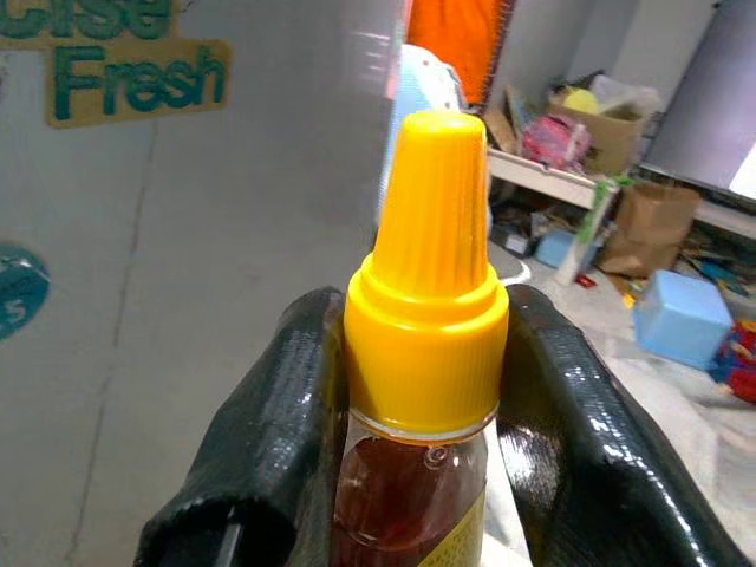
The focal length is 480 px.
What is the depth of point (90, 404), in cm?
34.4
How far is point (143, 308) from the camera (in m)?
0.34
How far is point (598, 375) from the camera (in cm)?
6.6
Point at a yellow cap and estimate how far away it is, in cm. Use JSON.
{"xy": [427, 300], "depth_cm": 7.2}
